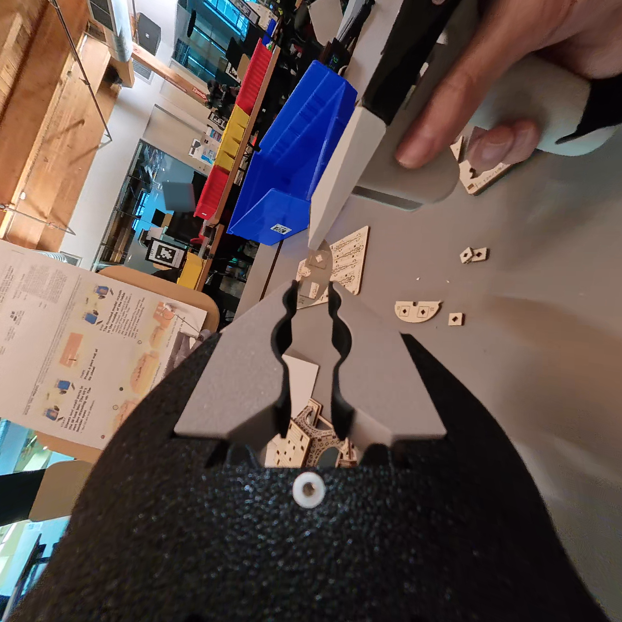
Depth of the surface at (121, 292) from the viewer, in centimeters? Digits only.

47.1

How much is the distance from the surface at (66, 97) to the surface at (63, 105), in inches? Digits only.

5.3

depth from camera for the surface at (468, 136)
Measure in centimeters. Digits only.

22.8

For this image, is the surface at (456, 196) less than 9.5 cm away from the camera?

No

